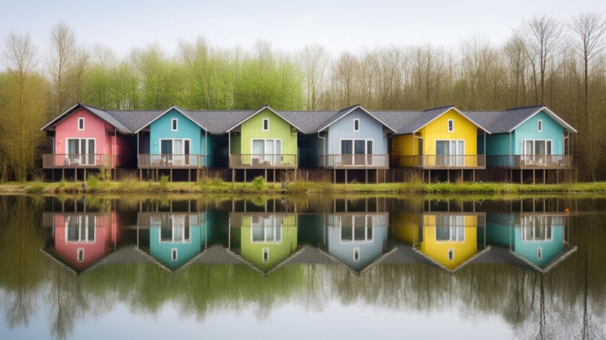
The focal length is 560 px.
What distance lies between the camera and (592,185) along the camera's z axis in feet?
135

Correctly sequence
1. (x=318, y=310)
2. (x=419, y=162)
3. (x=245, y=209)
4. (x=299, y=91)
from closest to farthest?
(x=318, y=310)
(x=245, y=209)
(x=419, y=162)
(x=299, y=91)

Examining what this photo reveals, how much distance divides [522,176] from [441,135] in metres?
6.76

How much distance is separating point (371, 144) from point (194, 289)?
31.2 metres

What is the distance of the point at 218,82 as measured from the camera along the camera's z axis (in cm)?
6050

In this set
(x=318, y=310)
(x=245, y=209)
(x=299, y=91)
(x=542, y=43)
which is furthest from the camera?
(x=299, y=91)

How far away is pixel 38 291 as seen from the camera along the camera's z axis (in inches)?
486

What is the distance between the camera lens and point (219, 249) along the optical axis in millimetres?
17125

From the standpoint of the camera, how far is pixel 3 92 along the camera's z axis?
47.8 m

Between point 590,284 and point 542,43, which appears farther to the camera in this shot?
point 542,43

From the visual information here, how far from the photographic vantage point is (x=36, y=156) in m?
44.9

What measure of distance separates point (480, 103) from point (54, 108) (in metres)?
43.0

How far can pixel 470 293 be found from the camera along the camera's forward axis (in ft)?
41.2

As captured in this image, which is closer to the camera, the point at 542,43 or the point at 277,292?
the point at 277,292

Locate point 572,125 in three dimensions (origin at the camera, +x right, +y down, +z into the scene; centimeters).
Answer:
(2274, -372, 4750)

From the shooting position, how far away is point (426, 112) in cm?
4522

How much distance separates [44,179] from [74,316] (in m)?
35.5

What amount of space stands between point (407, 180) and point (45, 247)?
2788cm

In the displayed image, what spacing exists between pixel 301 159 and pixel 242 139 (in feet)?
25.5

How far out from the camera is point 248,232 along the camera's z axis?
805 inches

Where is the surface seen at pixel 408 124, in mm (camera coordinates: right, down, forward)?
(8423, -3678, 45156)

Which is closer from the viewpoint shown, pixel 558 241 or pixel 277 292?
pixel 277 292

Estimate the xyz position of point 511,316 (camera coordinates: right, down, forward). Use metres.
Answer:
(4.18, 2.93, 11.27)
